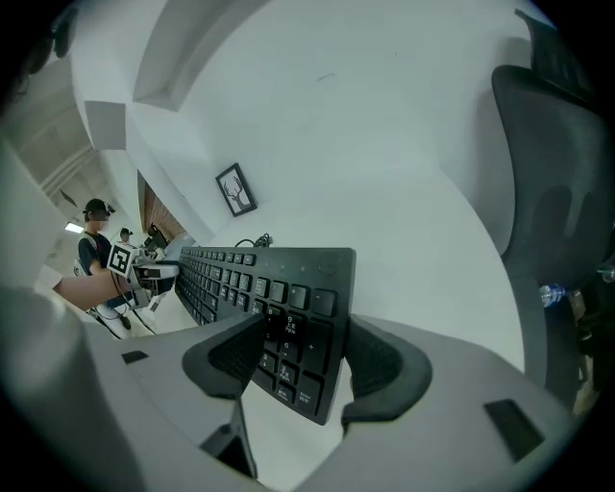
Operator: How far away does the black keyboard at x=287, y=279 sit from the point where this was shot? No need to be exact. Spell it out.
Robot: eleven centimetres
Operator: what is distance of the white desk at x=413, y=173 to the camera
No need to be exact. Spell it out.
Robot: twenty-nine centimetres
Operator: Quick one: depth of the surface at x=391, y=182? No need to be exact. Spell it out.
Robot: thirty centimetres
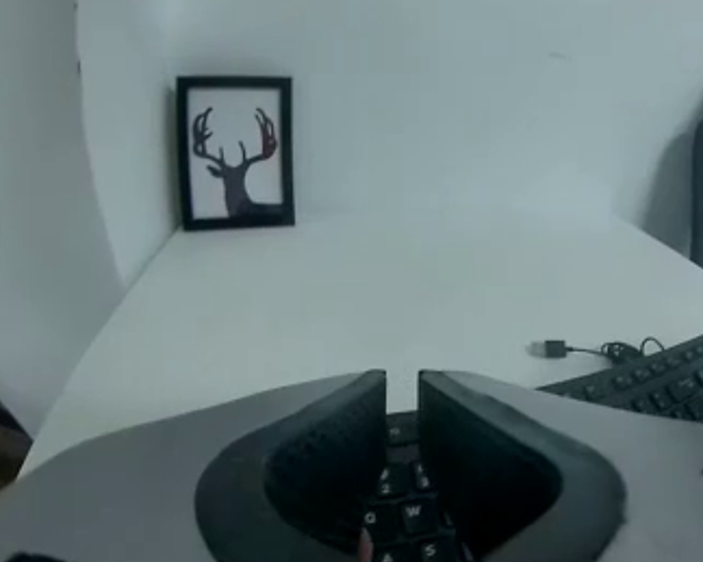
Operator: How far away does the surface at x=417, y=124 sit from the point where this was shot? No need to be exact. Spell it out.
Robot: forty-three centimetres
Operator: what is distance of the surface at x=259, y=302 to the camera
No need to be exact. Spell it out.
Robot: thirty-two centimetres
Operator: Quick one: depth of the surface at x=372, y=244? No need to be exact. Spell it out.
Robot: forty-two centimetres
